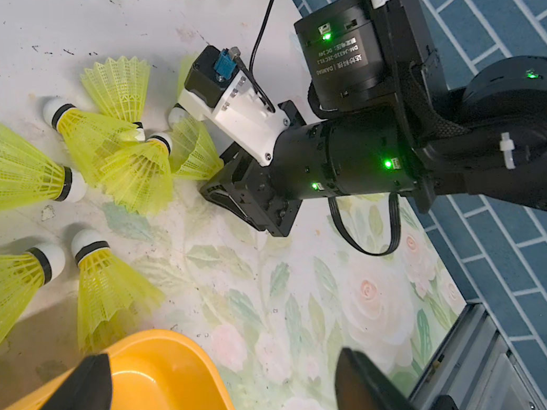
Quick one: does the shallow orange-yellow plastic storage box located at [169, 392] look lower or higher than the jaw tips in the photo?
lower
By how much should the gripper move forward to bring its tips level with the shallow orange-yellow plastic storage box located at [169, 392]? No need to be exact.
0.10 m
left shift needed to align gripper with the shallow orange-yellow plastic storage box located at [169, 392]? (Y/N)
Y
